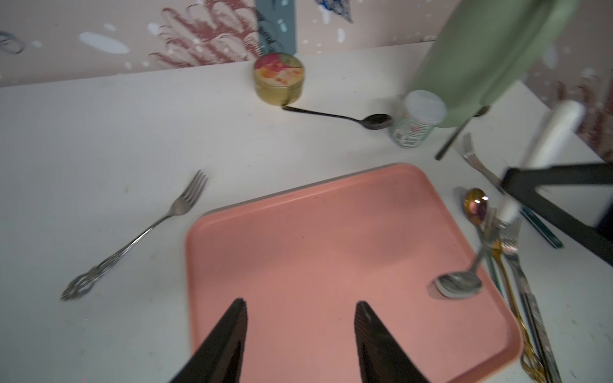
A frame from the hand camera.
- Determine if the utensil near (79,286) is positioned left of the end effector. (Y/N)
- Y.
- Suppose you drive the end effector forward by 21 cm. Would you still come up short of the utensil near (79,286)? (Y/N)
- N.
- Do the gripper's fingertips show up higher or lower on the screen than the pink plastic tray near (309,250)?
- Lower.
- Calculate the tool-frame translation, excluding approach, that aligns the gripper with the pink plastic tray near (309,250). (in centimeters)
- Right: 1.0 cm, then down: 11.9 cm.
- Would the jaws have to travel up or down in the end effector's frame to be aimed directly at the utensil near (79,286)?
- Down.
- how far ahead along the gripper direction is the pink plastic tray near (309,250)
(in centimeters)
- 16.5 cm.
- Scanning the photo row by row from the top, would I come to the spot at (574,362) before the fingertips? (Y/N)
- N.
